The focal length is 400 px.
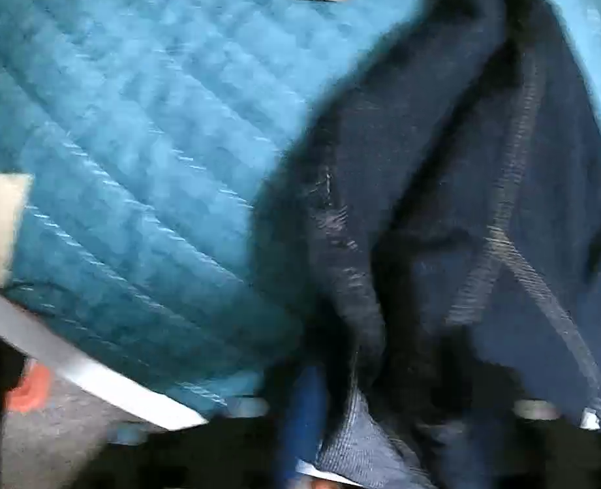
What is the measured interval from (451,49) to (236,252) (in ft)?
0.36

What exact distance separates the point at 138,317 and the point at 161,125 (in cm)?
5.0

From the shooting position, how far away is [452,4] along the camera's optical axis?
6.01 inches

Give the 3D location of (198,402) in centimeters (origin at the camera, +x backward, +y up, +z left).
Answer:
(-11.2, -4.7, 3.2)

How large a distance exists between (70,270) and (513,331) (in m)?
0.15

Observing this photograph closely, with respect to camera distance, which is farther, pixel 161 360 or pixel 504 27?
pixel 504 27

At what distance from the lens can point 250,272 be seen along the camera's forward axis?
0.379ft

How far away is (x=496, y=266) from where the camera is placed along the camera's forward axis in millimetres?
135

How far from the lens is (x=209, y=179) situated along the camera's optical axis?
10.8 cm

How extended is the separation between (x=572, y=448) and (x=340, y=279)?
0.07 meters

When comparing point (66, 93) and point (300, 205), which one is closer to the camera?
point (66, 93)

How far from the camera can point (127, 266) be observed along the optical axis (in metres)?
0.10

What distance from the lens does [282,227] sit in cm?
12.2

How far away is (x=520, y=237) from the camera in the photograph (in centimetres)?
14.3

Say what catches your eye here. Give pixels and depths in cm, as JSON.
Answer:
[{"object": "blue quilted table cover", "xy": [96, 126], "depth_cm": 9.0}, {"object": "folded dark denim garment", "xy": [487, 218], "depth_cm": 13.4}]

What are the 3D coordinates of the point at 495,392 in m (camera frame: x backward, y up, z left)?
(-0.076, -0.033, -0.041)

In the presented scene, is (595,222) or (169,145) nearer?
(169,145)

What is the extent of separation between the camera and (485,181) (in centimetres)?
13.5
